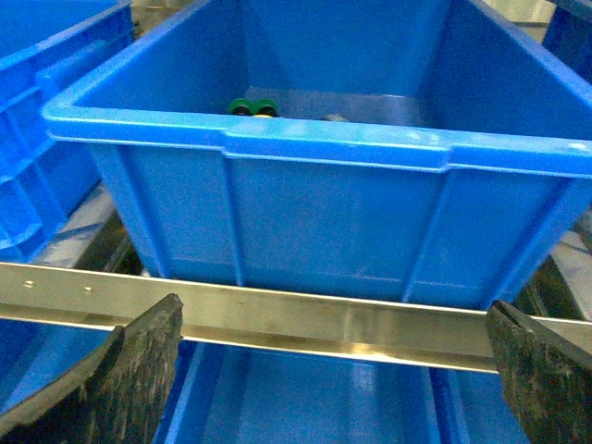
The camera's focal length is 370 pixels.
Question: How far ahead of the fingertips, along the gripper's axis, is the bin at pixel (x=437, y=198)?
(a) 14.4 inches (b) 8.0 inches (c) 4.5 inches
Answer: c

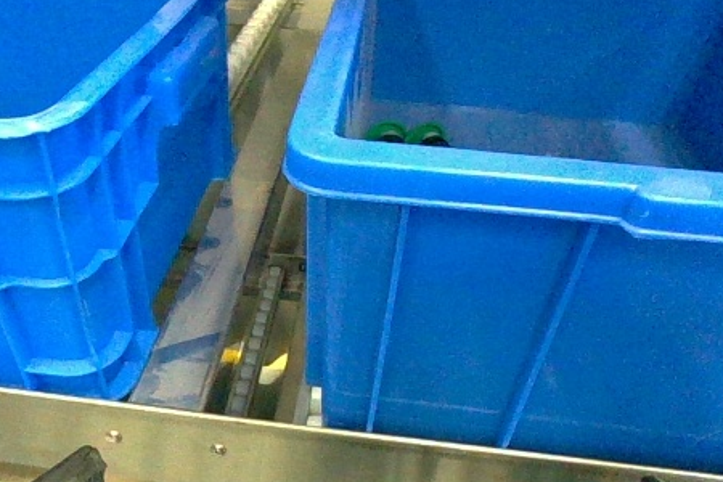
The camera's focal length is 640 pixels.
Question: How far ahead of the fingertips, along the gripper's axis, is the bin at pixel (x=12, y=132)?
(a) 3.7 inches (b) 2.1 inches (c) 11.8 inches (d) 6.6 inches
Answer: d

